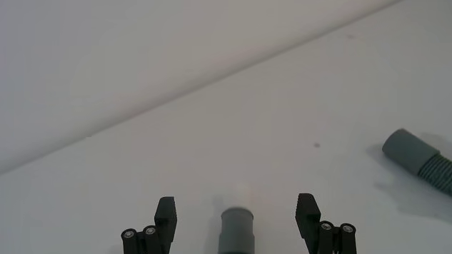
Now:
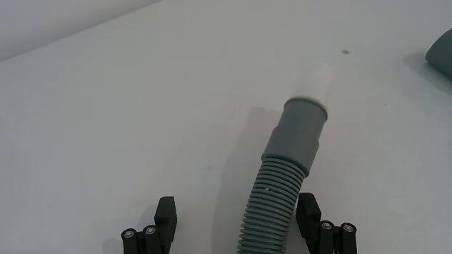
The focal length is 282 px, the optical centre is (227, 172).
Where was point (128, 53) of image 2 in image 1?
[133, 154]
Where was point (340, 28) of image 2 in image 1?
[312, 121]
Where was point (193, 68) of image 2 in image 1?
[187, 165]
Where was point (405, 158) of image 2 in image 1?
[373, 239]
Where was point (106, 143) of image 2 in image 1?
[113, 239]
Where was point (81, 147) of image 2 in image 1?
[92, 243]
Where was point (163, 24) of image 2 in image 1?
[162, 126]
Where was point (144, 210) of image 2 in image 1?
out of view
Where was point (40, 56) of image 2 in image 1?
[59, 160]
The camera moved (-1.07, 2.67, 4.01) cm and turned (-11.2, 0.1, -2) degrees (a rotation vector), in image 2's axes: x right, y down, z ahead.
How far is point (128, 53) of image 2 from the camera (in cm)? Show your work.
Same point in image 1: (133, 154)
Lens distortion: small
Without the rotation = (133, 154) rotated by (11.2, -0.1, 2) degrees = (131, 94)
Disparity in y = 94 - 53 = 41 px
Pixels from centre = 94 - 172 = -78 px
Depth = (focal length * move down - pixels from centre * move ahead) / disparity = (282 * 2.67 - (-78) * 4.01) / 41 = (752.94 - (-312.78)) / 41 = 1065.72 / 41 = 26.0 cm
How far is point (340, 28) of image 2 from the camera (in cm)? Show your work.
Same point in image 1: (312, 121)
Lens distortion: small
Without the rotation = (312, 121) rotated by (11.2, -0.1, 2) degrees = (319, 65)
Disparity in y = 65 - 28 = 37 px
Pixels from centre = 65 - 172 = -107 px
Depth = (focal length * move down - pixels from centre * move ahead) / disparity = (282 * 2.67 - (-107) * 4.01) / 37 = (752.94 - (-429.07)) / 37 = 1182.01 / 37 = 31.9 cm
